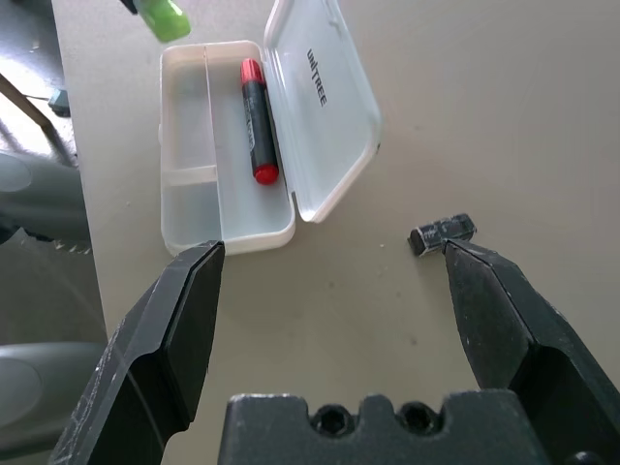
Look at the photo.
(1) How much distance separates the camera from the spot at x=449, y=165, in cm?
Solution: Approximately 30 centimetres.
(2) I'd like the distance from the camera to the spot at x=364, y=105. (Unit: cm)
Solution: The spot at x=364, y=105 sits about 20 centimetres away.
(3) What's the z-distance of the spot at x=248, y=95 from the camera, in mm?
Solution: About 302 millimetres.
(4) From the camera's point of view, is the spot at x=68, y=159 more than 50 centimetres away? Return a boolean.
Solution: True
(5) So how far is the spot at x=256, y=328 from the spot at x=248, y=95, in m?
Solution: It's about 0.18 metres.
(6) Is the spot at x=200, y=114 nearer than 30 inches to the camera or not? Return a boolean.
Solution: True
